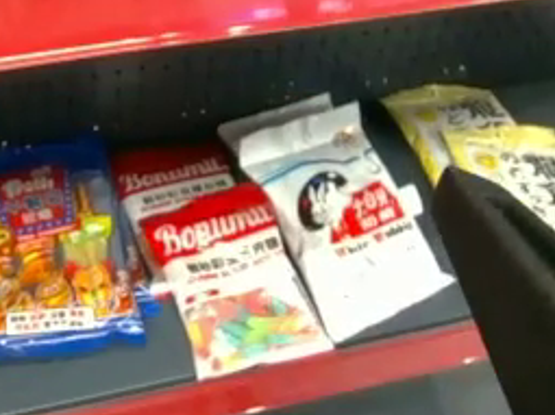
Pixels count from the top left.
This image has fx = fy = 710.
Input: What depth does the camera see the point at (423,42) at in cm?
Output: around 82 centimetres
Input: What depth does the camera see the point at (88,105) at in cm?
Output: around 70 centimetres
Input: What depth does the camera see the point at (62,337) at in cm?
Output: around 57 centimetres
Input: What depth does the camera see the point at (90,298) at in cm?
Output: around 59 centimetres
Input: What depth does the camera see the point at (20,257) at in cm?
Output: around 60 centimetres
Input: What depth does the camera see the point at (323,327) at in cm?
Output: around 66 centimetres
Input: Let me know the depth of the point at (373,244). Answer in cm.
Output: around 69 centimetres
